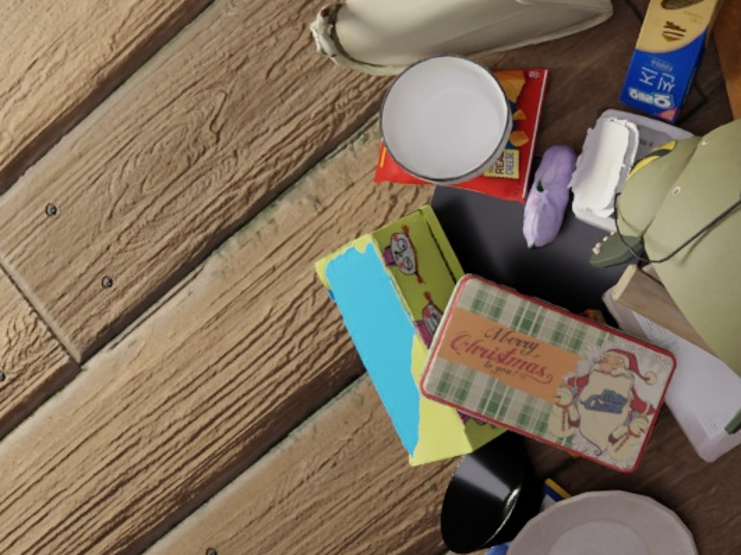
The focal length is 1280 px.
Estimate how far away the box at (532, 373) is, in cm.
110.8
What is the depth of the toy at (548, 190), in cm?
116.1
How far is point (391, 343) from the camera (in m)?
1.147
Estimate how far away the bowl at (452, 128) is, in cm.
113.6
